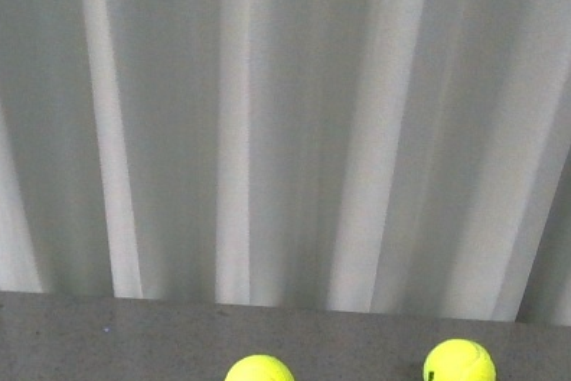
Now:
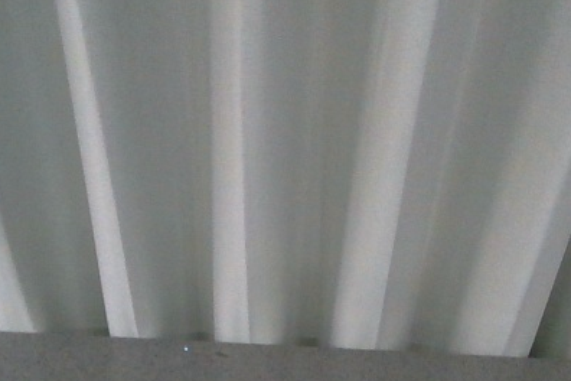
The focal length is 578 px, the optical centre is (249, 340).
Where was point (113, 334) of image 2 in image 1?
[118, 295]
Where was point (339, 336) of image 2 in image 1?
[335, 301]
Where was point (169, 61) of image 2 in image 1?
[181, 24]
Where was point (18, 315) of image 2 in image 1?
[27, 278]
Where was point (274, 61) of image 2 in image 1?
[279, 25]
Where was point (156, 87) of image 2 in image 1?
[168, 49]
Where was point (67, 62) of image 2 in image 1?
[86, 22]
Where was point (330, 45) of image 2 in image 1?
[331, 12]
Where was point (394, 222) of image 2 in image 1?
[389, 183]
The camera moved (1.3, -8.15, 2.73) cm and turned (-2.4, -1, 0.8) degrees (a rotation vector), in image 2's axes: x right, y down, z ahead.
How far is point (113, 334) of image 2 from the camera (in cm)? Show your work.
Same point in image 1: (118, 295)
Lens distortion: small
Corrected for the turn = (118, 295) rotated by (2.4, 1, -0.8) degrees = (127, 273)
Parallax in y = 273 - 334 = -61 px
Pixels from centre = 273 - 340 = -67 px
Depth = (focal length * move down - pixels from centre * move ahead) / parallax = (578 * (-8.15) - (-67) * 2.73) / (-61) = (-4710.7 - (-182.91)) / (-61) = -4527.79 / (-61) = 74.2 cm
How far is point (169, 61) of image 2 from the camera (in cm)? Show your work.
Same point in image 1: (181, 24)
Lens distortion: small
Corrected for the turn = (181, 24) rotated by (2.4, 1, -0.8) degrees = (185, -7)
Parallax in y = -7 - 61 = -68 px
Pixels from centre = -7 - 340 = -347 px
Depth = (focal length * move down - pixels from centre * move ahead) / parallax = (578 * (-8.15) - (-347) * 2.73) / (-68) = (-4710.7 - (-947.31)) / (-68) = -3763.39 / (-68) = 55.3 cm
